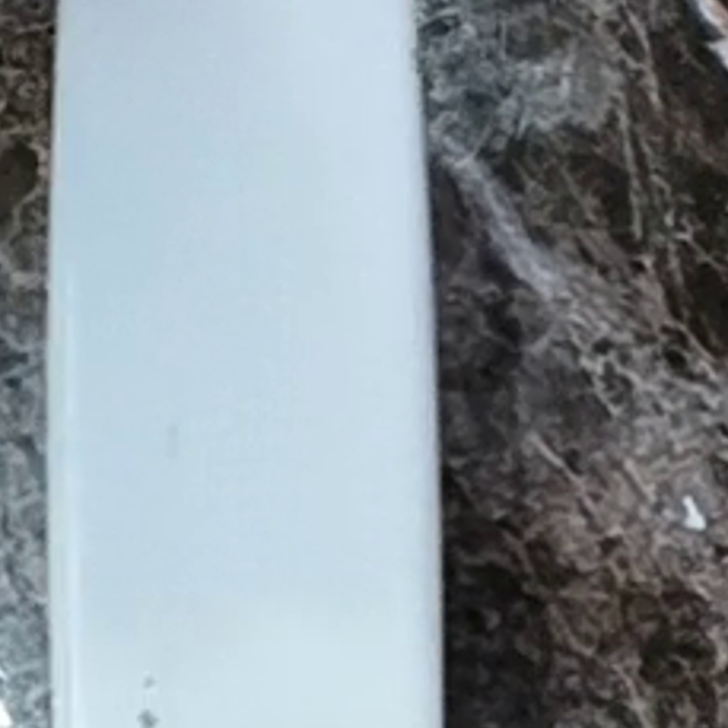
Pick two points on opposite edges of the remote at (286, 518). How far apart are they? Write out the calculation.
True size ≈ 2.8 cm
Endpoints: (50, 522), (441, 516)
Apparent size = √((441 - 50)² + (522 - 516)²) = 391 px
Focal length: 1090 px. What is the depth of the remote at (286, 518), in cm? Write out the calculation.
Depth = focal length × true size / apparent size = 1090 × 2.8 / 391 = 7.8 cm
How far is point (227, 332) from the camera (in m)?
0.078
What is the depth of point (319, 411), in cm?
7.7
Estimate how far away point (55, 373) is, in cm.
7.9
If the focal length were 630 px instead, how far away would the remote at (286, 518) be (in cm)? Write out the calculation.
Depth = focal length × true size / apparent size = 630 × 2.8 / 391 = 4.5 cm
